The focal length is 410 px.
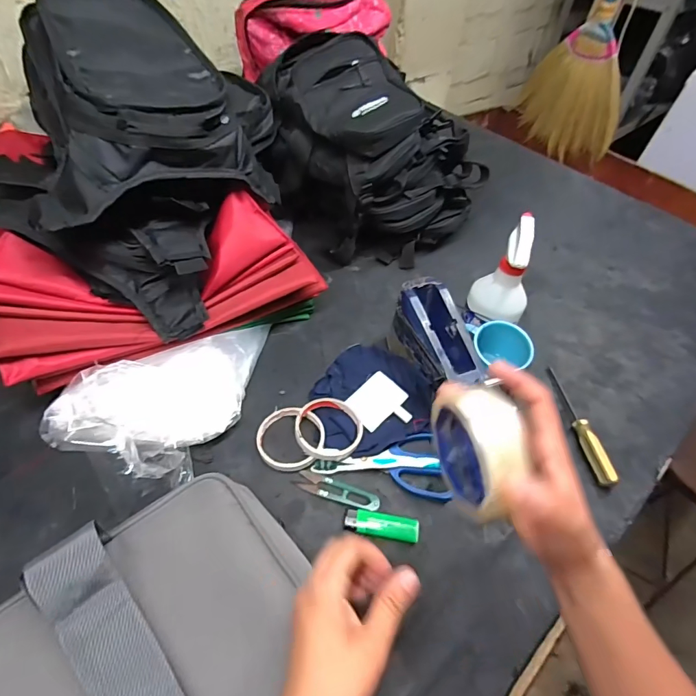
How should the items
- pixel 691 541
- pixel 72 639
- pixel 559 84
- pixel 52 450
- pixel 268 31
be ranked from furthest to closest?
pixel 559 84
pixel 691 541
pixel 268 31
pixel 52 450
pixel 72 639

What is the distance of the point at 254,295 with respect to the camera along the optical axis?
1.825ft

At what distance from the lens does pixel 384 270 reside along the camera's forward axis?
0.73 metres

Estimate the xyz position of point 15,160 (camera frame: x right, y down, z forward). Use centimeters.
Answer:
(-48.0, -27.0, 59.5)

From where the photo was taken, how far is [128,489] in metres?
0.41

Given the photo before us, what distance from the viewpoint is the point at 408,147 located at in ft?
2.13

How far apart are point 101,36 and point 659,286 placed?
914 mm

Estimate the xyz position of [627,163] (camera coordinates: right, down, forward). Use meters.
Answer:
(0.992, -0.654, 1.463)

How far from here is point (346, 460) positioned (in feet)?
1.61

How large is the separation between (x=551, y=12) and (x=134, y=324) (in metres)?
2.12

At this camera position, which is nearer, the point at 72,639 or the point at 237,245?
the point at 72,639

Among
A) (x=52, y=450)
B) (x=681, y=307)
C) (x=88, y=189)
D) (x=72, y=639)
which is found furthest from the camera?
(x=681, y=307)

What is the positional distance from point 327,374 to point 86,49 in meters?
0.47

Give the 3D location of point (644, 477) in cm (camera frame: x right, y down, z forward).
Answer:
(36.9, 16.1, 51.3)

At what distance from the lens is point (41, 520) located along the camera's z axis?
17.17 inches

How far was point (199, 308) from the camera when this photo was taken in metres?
0.54

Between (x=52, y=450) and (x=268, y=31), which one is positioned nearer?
(x=52, y=450)

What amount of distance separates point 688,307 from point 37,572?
943 mm

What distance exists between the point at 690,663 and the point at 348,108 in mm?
1535

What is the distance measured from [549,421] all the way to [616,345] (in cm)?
45.0

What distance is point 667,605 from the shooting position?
1111 millimetres

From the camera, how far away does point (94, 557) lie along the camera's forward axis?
0.33 m

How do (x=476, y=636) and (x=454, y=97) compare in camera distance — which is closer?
(x=476, y=636)
